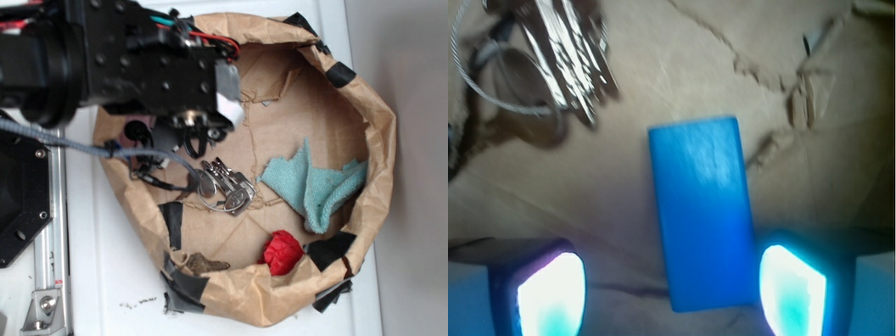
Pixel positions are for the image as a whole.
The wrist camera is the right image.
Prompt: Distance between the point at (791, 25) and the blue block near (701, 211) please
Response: 7.7 cm

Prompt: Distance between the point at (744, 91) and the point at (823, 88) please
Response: 3.2 cm

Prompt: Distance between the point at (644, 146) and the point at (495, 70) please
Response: 6.0 cm

